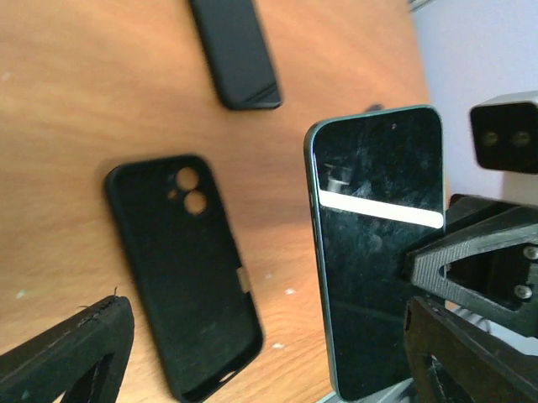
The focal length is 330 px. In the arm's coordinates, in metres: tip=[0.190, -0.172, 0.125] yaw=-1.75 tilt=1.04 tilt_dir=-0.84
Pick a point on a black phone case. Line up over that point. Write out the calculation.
Black phone case: pixel (181, 278)
Where the gripper would land: (106, 305)
Error right in the image ≈ 0.044 m
Error up in the image ≈ 0.017 m
Image right, in the arm's axes = (cos(yaw), sin(yaw)) = (cos(-1.75), sin(-1.75)) = (-0.178, -0.984)
Image up, in the arm's axes = (-sin(yaw), cos(yaw)) = (0.984, -0.178)
Move = error right * image right + error up * image up = 0.044 * (-0.178, -0.984) + 0.017 * (0.984, -0.178) = (0.009, -0.046) m
Target = tip + move = (0.190, -0.172) + (0.009, -0.046) = (0.199, -0.218) m
Distance to move = sqrt(0.009^2 + (-0.046)^2) = 0.047 m
Lined up already (within 0.02 m)? 0.047 >= 0.02, so no
